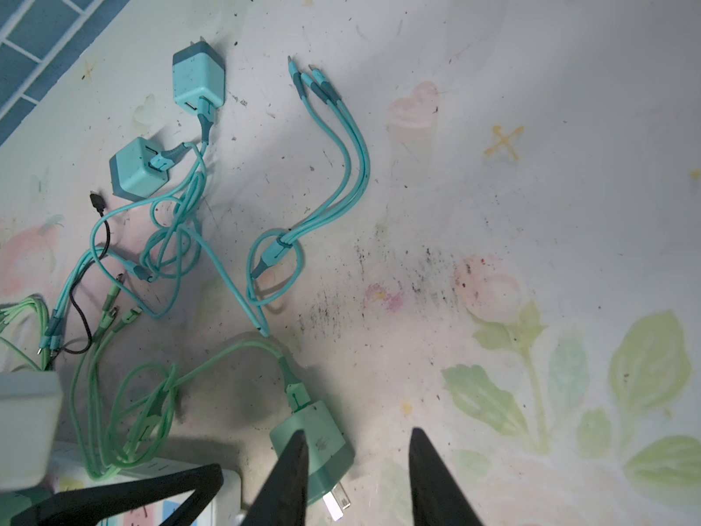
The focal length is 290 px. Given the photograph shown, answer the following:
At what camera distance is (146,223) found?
309 mm

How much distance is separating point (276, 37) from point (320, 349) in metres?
0.263

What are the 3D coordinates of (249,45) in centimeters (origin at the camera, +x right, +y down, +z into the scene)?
(-9.5, -19.1, 28.9)

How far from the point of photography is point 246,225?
0.261 meters

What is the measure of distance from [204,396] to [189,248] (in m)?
0.126

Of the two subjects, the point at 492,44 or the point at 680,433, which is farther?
the point at 492,44

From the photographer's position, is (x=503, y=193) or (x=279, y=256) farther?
(x=279, y=256)

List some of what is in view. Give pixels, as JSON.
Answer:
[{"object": "teal three-ended cable", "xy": [349, 154]}, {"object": "thin black cable", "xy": [79, 310]}]

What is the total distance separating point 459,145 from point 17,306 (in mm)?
526

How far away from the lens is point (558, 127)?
0.185m

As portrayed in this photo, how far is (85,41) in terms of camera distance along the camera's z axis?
420mm

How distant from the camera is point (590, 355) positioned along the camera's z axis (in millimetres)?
162

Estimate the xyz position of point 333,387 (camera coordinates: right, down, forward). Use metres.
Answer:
(-0.012, 0.085, 0.212)

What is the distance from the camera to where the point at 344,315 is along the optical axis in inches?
8.54

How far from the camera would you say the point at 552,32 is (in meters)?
0.194

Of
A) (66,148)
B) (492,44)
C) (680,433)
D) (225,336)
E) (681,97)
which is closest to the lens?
(680,433)

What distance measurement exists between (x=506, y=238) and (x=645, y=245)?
68mm

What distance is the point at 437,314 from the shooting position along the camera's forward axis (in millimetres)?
194
